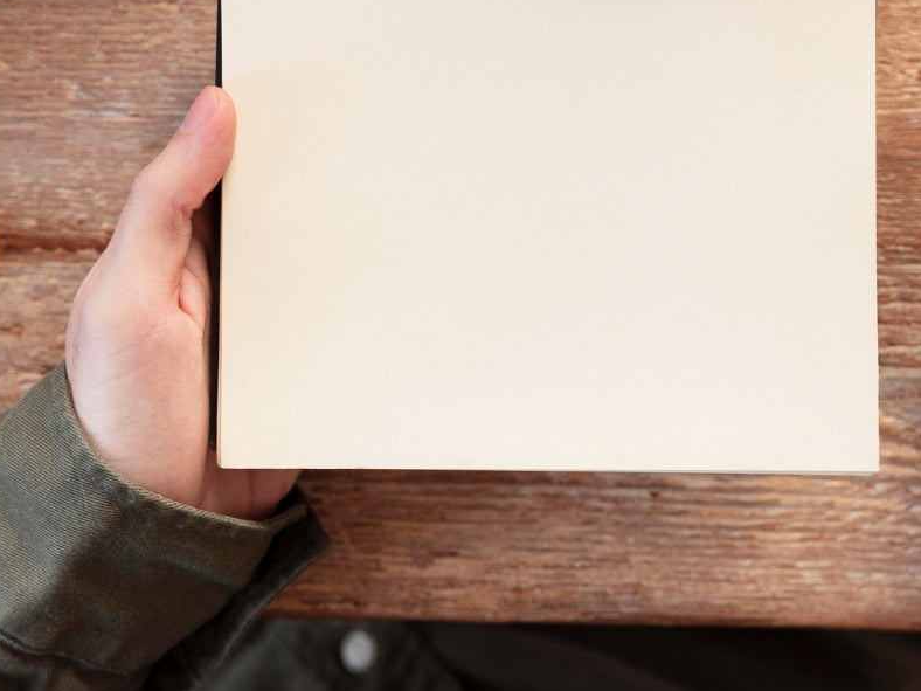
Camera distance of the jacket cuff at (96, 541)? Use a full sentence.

Along the camera's viewing axis, the jacket cuff at (96, 541) is 34.7 centimetres out.

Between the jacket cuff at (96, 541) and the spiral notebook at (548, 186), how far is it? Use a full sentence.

Measured in 3D, the distance from the spiral notebook at (548, 186) to the jacket cuff at (96, 541) is 14.6 centimetres.

